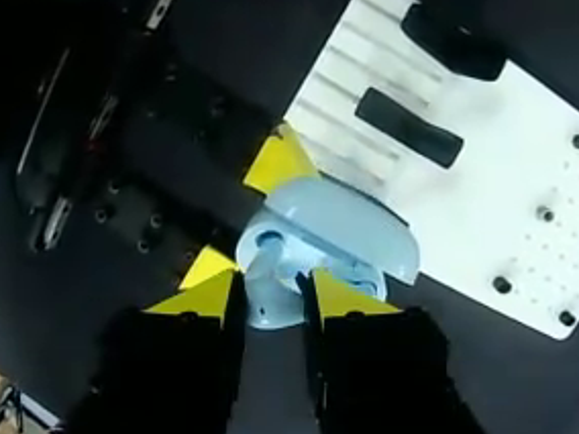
* **far object the spot at <233, 125> vs the spot at <575, 17>:** the spot at <575, 17>
* **the spot at <229, 115> depth (from camera):** 13.1 centimetres
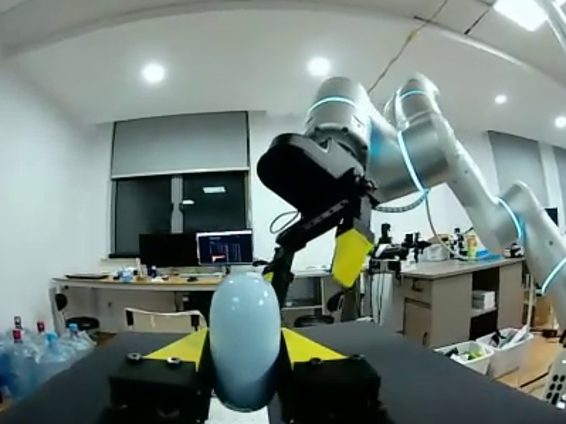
* **far object the spot at <246, 65> vs the spot at <134, 238>:** the spot at <134, 238>
* **the spot at <74, 380> depth (from camera):** 33.4 centimetres
